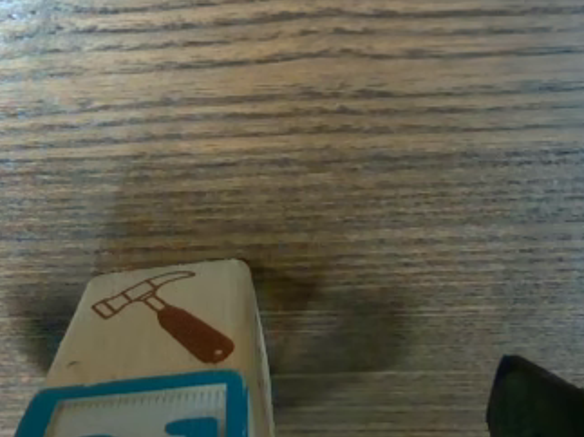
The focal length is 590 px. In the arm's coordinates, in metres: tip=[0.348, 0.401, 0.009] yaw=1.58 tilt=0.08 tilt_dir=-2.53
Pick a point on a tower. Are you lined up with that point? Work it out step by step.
Tower: at (163, 331)
Going straight down, the gripper lands at: (218, 319)
Offset right in the picture: about -0.008 m
Offset up in the picture: about 0.011 m, ignoring height (the point only appears below the landing spot because of the viewpoint)
Picture right, in the arm's axes = (cos(yaw), sin(yaw)) = (cos(1.58), sin(1.58)) = (-0.009, 1.000)
Picture up, in the arm's axes = (-sin(yaw), cos(yaw)) = (-1.000, -0.009)
Move = offset right * picture right + offset up * picture up = -0.008 * (-0.009, 1.000) + 0.011 * (-1.000, -0.009) = (-0.011, -0.008) m
New position = tip + move = (0.348, 0.401) + (-0.011, -0.008) = (0.337, 0.393) m
Distance to move = sqrt((-0.011)^2 + (-0.008)^2) = 0.014 m
Lined up (within 0.02 m)? 0.014 < 0.02, so yes
